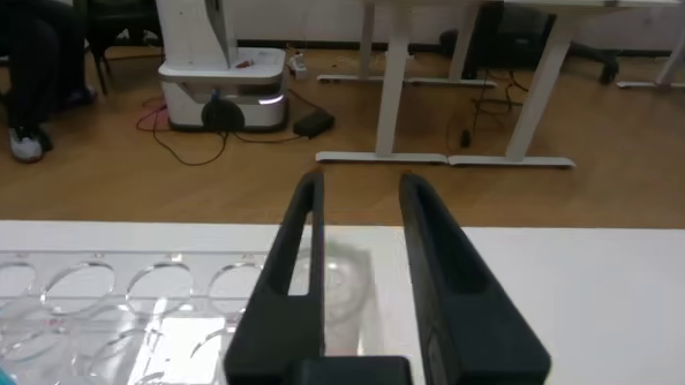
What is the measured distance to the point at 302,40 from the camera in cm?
302.3

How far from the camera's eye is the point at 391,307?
0.24 metres

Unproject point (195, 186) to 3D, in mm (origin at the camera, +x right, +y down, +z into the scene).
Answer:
(-593, -25, 1484)

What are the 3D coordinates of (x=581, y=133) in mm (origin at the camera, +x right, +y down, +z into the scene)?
(1287, -319, 2032)

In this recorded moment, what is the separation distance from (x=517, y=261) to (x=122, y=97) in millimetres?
2364

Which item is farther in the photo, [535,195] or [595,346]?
[535,195]

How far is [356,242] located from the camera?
0.950 ft

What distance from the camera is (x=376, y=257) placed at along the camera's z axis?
278 millimetres

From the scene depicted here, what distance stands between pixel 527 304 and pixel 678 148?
2364mm

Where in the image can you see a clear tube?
(340, 281)

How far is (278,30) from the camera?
2.97m

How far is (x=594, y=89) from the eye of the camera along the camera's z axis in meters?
2.54

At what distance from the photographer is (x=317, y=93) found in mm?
2251

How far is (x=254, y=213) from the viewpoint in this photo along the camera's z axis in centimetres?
137.3

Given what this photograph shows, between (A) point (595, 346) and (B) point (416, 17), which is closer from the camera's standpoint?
(A) point (595, 346)

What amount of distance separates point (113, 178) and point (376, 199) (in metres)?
1.08

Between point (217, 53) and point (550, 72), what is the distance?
4.581 feet

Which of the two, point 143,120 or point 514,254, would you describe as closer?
point 514,254
